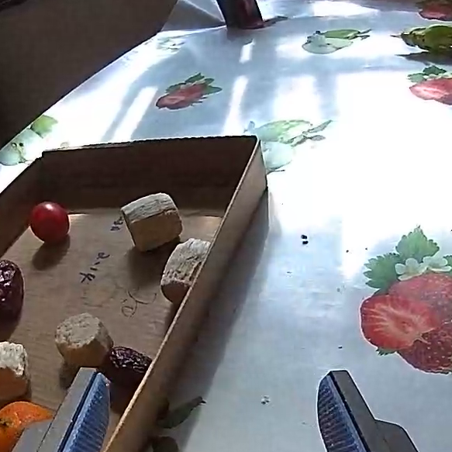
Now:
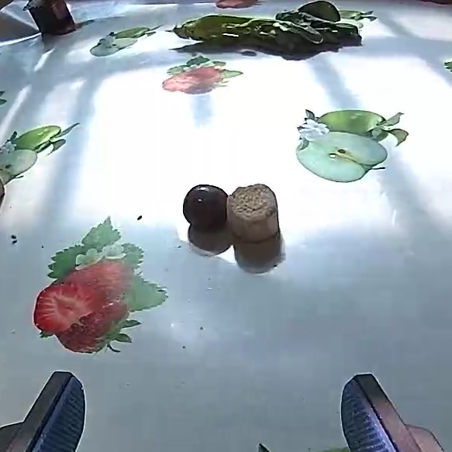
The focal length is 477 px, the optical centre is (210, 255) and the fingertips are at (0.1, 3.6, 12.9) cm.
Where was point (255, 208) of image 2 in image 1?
out of view
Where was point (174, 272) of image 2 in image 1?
out of view
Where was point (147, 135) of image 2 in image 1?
[419, 142]
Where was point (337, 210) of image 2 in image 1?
out of view
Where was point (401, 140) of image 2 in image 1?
out of view
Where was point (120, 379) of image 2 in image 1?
out of view
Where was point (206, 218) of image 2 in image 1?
out of view
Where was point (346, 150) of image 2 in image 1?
out of view
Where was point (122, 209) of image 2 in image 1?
[428, 218]
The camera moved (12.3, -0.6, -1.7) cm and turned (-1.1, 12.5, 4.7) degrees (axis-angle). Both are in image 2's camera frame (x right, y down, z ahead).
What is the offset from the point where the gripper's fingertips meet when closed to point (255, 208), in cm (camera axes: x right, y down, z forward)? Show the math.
Same point in image 1: out of view, so can't triangulate
Depth by eye ≈ 24.8 cm
Right of the camera = (x - centre x) · depth / focal length = (255 - 210) · 24.8 / 477 = 2.3 cm
Down from the camera = (y - centre y) · depth / focal length = (208 - 255) · 24.8 / 477 = -2.4 cm
From the fingertips = (right, down, depth) - fingertips = (2.3, -2.4, 24.8) - (0.1, 3.6, 12.9) = (2.2, -6.0, 11.9) cm
Would closing now pinch that exact spot? no
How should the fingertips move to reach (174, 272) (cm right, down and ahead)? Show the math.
Same point in image 1: out of view, so can't triangulate
Depth by eye ≈ 25.3 cm
Right of the camera = (x - centre x) · depth / focal length = (174 - 210) · 25.3 / 477 = -1.9 cm
Down from the camera = (y - centre y) · depth / focal length = (272 - 255) · 25.3 / 477 = 0.9 cm
From the fingertips = (right, down, depth) - fingertips = (-1.9, 0.9, 25.3) - (0.1, 3.6, 12.9) = (-2.0, -2.7, 12.4) cm
Would closing now pinch that exact spot? no
